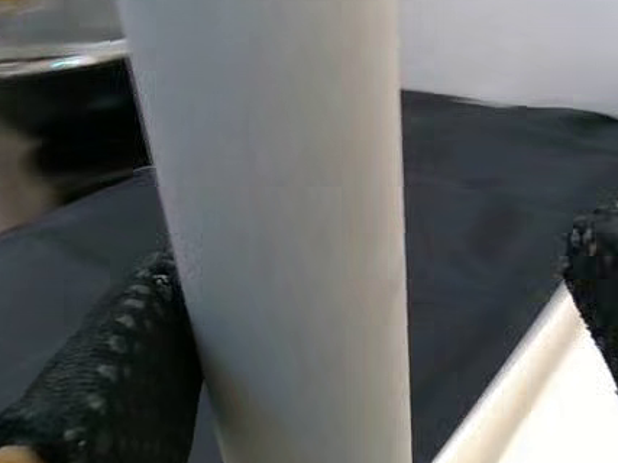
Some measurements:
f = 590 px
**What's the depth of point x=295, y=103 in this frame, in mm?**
68 millimeters

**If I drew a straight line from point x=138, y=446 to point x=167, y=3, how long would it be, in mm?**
49 millimeters

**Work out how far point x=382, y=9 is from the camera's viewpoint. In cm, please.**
7 centimeters

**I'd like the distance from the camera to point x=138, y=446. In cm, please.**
7 centimeters

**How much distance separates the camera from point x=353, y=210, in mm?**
74 millimeters

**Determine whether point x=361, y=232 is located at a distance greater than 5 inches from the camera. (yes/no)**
no

